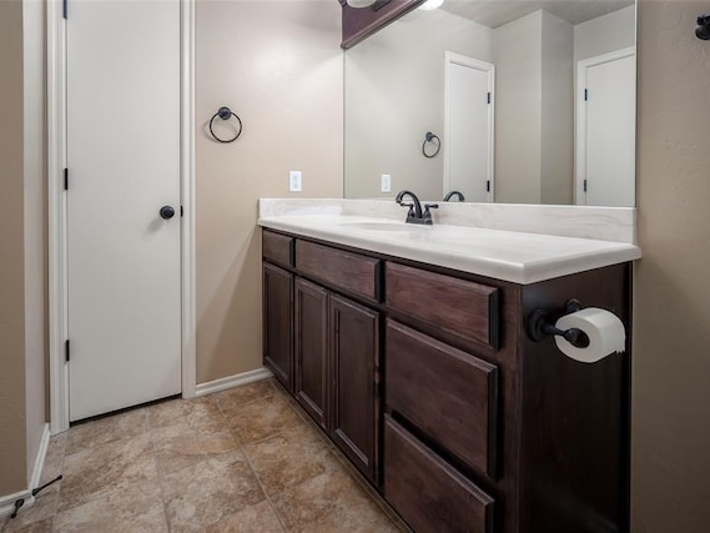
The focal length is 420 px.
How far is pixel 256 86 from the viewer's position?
212cm

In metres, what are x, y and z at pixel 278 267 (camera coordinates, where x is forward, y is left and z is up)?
(2.01, 0.37, -0.01)

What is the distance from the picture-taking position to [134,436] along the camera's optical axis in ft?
5.76

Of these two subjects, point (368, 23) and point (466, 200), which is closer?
point (466, 200)

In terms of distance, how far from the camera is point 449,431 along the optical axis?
0.97 m

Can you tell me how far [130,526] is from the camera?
1277mm

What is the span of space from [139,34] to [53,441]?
176cm

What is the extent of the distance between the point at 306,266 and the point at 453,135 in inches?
34.4

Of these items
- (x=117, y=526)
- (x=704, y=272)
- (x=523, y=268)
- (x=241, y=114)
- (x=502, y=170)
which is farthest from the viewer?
(x=241, y=114)

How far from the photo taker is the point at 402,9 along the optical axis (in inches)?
79.6

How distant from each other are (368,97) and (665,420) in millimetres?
1970

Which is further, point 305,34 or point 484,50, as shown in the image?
point 305,34

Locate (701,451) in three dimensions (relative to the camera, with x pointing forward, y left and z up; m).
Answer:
(1.03, -0.85, -0.45)

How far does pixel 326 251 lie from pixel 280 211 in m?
0.82

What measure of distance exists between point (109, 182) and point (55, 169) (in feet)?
0.63

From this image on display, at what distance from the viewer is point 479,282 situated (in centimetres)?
90

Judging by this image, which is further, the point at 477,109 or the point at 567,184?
the point at 477,109

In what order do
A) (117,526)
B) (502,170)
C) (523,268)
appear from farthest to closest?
(502,170), (117,526), (523,268)

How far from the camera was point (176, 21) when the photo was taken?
6.23 feet

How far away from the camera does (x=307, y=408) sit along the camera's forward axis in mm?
1715

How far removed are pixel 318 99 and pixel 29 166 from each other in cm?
143

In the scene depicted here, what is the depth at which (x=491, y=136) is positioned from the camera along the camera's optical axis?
1.64 meters

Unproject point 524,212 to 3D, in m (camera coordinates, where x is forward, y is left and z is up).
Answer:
(1.41, -0.57, 0.18)
